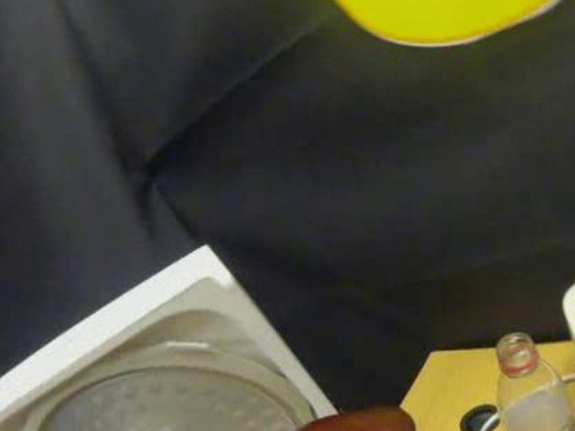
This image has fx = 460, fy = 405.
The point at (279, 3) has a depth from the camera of 48.3 centimeters.
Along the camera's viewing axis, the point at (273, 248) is 60.2 centimeters out.
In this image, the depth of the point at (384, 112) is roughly 48.4 centimeters.
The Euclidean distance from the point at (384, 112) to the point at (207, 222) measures 30.9 centimeters.
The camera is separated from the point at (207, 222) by 64.0 centimeters.
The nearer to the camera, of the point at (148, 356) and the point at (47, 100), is the point at (148, 356).
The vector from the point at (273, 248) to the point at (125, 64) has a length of 37.6 centimeters.
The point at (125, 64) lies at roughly 59.2 centimeters from the camera.
